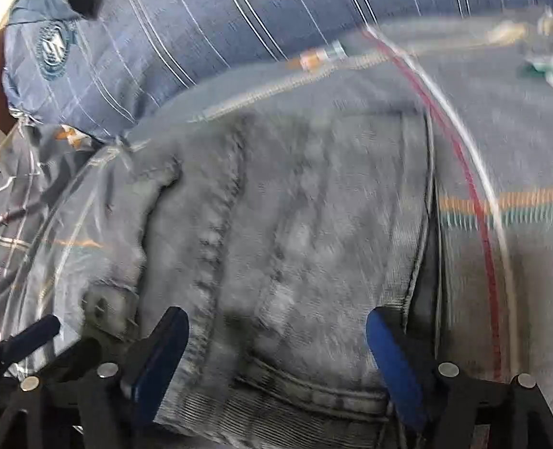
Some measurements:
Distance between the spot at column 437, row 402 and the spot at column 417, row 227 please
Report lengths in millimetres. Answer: Best guess: 93 millimetres.
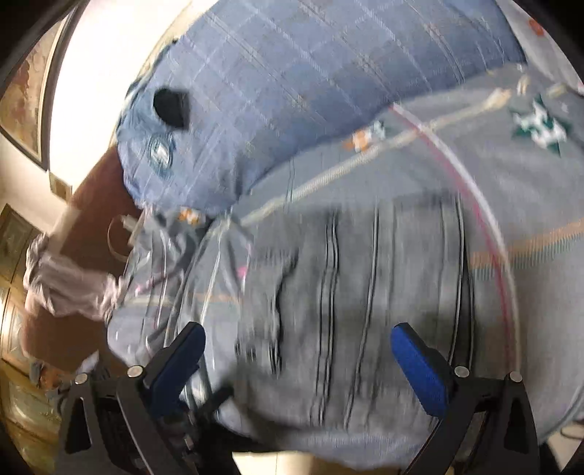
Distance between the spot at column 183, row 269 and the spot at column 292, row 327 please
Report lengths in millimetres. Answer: Best guess: 468 millimetres.
